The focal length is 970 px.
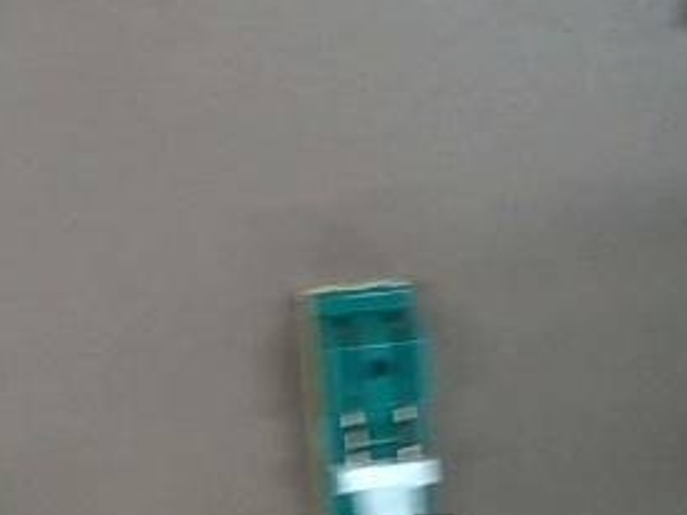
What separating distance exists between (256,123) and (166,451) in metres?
0.156

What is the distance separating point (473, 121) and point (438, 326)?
0.096 meters

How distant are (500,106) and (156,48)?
16.1 cm

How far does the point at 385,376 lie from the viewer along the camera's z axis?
414mm

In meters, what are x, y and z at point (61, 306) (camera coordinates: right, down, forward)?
(-0.128, 0.022, 0.429)

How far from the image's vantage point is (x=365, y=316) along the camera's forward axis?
41.7 cm

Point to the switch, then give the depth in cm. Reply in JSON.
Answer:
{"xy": [370, 413], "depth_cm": 41.4}

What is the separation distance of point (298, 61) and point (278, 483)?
0.195m

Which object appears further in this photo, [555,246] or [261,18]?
[555,246]

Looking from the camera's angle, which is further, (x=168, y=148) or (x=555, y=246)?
(x=555, y=246)

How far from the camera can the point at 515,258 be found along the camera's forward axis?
0.469 metres

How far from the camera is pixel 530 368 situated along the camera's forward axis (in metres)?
0.476

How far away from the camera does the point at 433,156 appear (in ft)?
1.497

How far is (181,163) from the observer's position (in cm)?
43.3

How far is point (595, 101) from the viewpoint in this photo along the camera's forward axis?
1.537 ft

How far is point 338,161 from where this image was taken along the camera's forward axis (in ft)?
1.469

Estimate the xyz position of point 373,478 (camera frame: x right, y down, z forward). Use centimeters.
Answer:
(1.1, 9.1, 41.5)

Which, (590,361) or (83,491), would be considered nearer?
(83,491)
